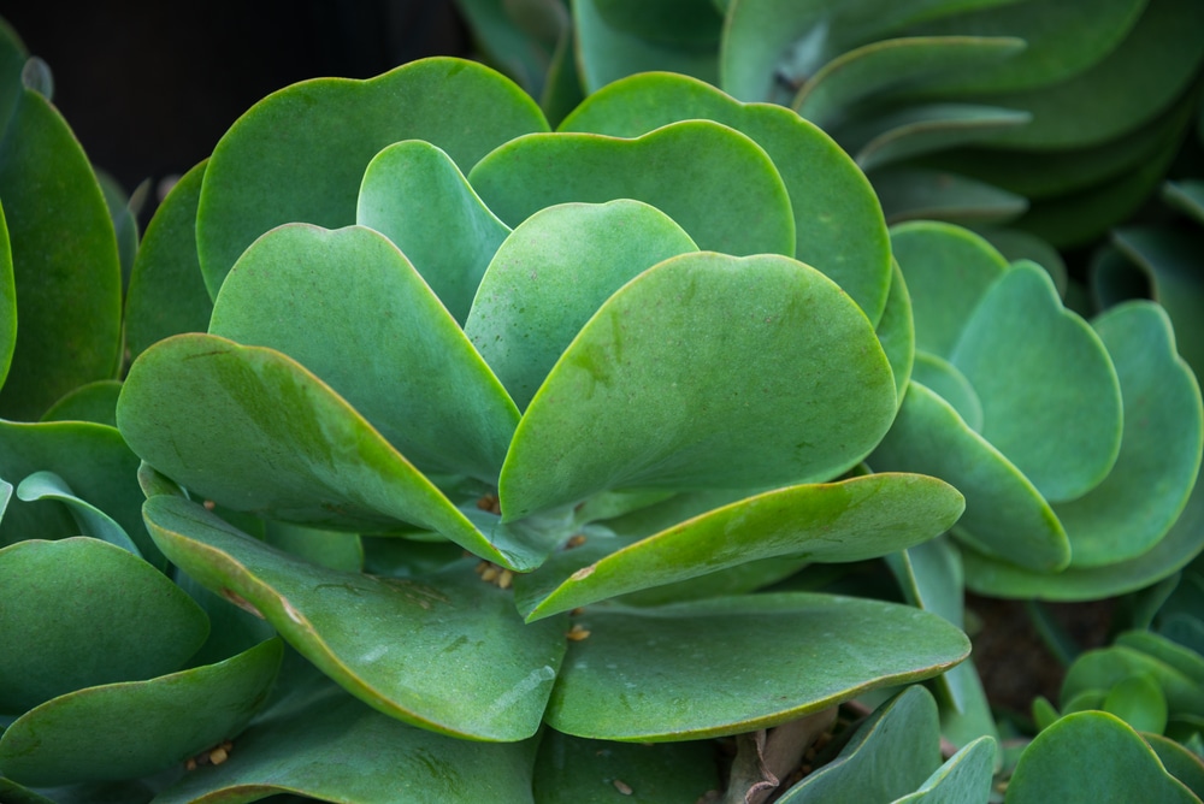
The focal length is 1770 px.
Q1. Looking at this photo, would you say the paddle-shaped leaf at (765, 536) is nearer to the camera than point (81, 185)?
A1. yes

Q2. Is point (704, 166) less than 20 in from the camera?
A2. no

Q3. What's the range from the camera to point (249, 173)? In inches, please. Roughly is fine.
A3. Somewhere near 24 in.

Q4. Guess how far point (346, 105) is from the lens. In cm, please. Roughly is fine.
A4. Somewhere near 60 cm.

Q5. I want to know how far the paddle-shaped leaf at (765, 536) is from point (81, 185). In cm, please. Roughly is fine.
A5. My estimate is 30 cm.

